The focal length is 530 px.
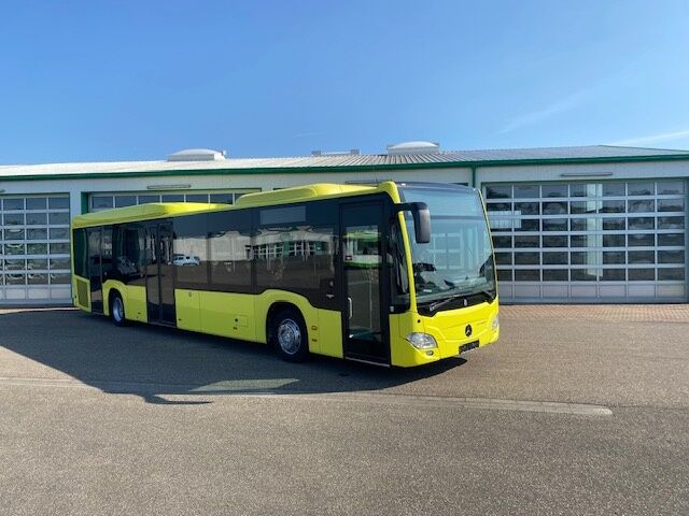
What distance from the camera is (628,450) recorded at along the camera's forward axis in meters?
4.48

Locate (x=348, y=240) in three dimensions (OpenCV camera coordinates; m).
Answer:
(0.05, -0.24, 7.23)

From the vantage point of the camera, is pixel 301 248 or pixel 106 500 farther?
pixel 301 248

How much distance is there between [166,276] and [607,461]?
28.9ft

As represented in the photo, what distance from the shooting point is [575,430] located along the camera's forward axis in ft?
16.4

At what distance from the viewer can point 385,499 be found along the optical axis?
12.1 feet

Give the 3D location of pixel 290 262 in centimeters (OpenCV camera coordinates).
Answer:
(-83, 7, 812)

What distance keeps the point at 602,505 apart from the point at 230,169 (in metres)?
14.0

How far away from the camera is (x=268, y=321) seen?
855cm

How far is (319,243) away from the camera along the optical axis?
762cm

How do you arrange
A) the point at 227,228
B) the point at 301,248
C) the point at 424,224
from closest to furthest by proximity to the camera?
1. the point at 424,224
2. the point at 301,248
3. the point at 227,228

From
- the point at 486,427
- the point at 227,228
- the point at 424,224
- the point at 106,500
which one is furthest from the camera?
the point at 227,228

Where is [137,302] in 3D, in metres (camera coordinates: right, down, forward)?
(-4.59, 0.99, 11.77)

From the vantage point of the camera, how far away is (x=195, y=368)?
7.94 meters

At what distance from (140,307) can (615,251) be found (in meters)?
12.6

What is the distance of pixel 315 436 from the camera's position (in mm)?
4945

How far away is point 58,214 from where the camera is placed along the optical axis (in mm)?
17094

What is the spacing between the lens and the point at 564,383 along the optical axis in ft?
21.9

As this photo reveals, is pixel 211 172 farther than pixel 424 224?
Yes

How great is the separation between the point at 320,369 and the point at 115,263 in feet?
23.4

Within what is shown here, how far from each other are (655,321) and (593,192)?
4.80m

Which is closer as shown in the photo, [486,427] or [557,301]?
[486,427]

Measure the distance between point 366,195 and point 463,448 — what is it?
3.53m
